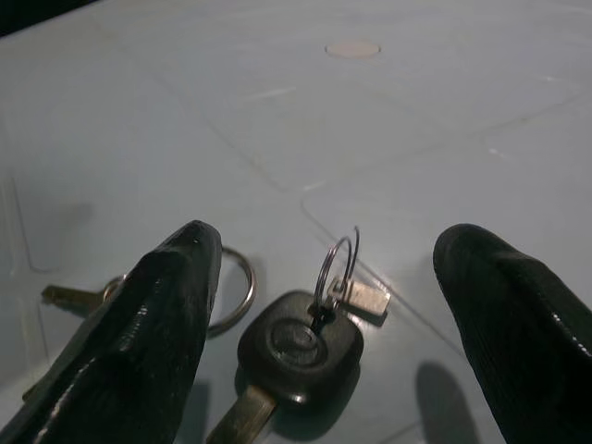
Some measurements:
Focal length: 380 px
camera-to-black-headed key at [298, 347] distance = 11.2 centimeters
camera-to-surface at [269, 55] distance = 33.3 centimeters
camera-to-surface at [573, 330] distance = 6.0 centimeters
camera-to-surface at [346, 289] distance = 13.7 centimeters
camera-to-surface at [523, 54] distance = 31.8 centimeters
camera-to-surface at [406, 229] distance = 16.2 centimeters
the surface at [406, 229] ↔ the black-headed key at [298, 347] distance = 7.6 centimeters
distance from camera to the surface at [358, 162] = 20.2 centimeters
